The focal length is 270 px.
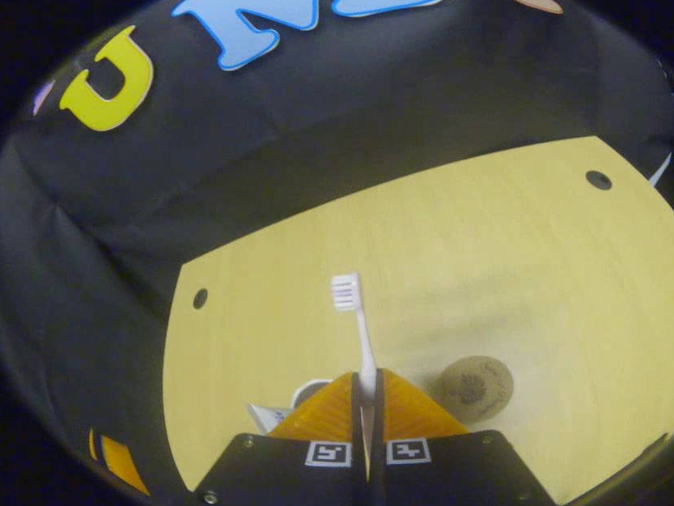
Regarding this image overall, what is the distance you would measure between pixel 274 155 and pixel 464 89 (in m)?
0.373

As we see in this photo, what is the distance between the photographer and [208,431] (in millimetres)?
349

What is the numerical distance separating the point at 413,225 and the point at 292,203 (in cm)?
29.2

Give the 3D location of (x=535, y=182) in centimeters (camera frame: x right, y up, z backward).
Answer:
(36.0, 15.6, -36.2)

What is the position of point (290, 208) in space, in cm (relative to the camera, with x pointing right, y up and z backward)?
(-11.2, 11.9, -60.0)

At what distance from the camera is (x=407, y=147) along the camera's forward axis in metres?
0.450

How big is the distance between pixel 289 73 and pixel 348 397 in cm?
45.4

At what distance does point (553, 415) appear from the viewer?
0.535ft

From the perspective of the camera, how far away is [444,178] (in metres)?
0.468

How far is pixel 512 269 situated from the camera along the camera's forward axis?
304 millimetres

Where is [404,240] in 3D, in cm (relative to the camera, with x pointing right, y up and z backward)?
(11.3, 2.5, -42.3)

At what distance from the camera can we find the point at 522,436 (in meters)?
0.168

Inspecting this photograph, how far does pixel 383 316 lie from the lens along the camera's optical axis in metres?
0.357

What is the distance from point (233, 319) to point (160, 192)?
387mm

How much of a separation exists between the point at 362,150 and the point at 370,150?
0.050 ft

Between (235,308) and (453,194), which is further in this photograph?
(235,308)

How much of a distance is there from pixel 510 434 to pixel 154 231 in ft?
3.018

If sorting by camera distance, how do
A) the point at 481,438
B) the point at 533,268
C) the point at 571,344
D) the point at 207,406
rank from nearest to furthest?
the point at 481,438, the point at 571,344, the point at 533,268, the point at 207,406

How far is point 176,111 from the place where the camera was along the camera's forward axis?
342 mm

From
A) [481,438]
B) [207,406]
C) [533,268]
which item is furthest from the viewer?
[207,406]

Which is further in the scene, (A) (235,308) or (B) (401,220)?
(A) (235,308)

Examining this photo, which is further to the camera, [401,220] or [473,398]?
[401,220]

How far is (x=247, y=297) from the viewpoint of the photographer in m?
0.510
